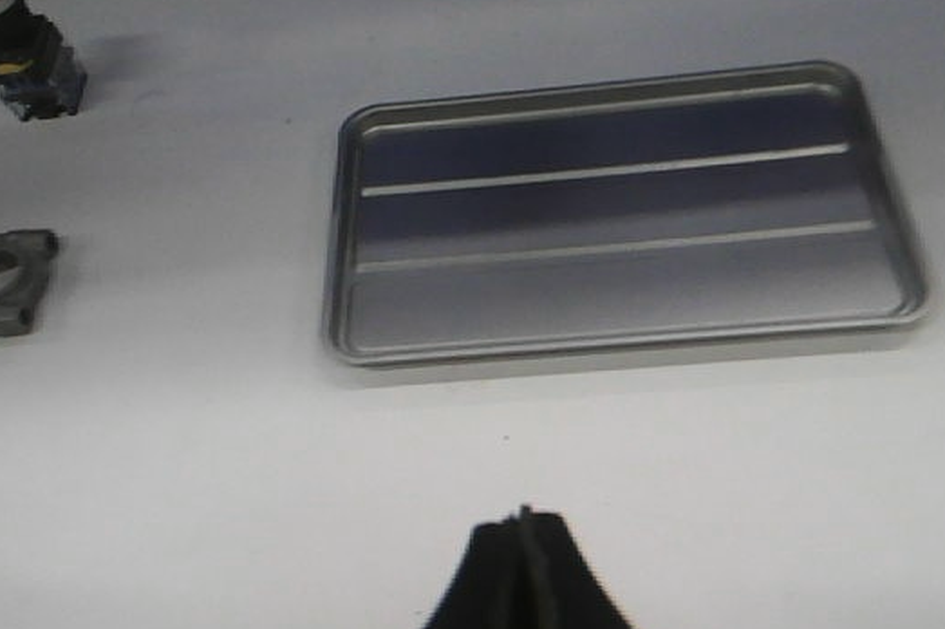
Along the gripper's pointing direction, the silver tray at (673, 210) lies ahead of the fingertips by 28 centimetres.
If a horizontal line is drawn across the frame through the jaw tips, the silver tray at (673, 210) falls above it.
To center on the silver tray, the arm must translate right.
